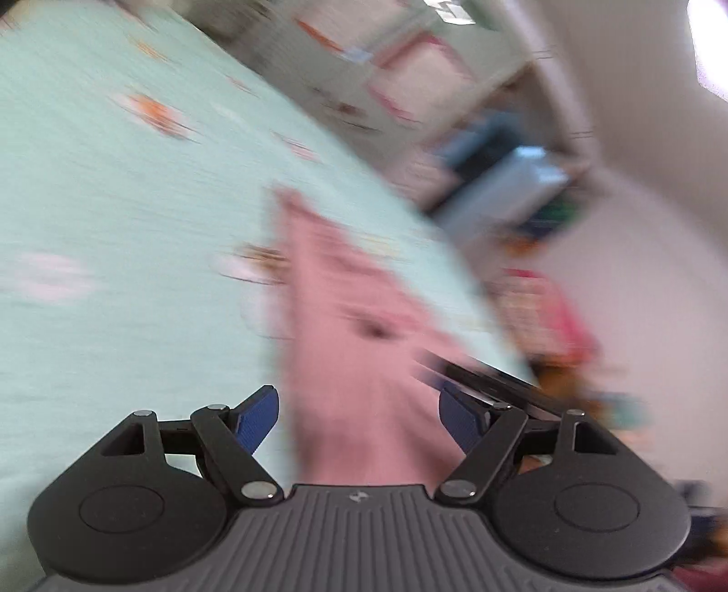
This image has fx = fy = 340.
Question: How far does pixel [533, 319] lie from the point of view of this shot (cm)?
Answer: 176.7 centimeters

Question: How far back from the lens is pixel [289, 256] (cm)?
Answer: 38.9 centimeters

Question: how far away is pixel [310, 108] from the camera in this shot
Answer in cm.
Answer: 204.4 centimeters

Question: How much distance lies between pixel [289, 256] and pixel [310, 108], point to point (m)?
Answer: 2.135 meters

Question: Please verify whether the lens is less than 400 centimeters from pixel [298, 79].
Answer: Yep

